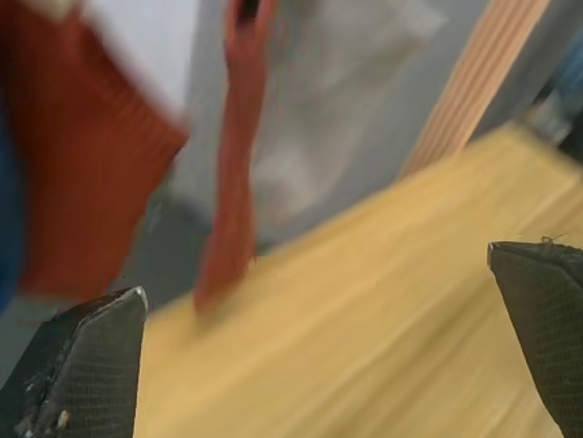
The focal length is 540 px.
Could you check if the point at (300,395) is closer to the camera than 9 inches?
No
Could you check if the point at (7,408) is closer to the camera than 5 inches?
Yes
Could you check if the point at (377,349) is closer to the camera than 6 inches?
No
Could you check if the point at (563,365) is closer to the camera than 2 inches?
No
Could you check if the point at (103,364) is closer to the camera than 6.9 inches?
Yes
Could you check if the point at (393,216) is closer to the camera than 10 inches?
No
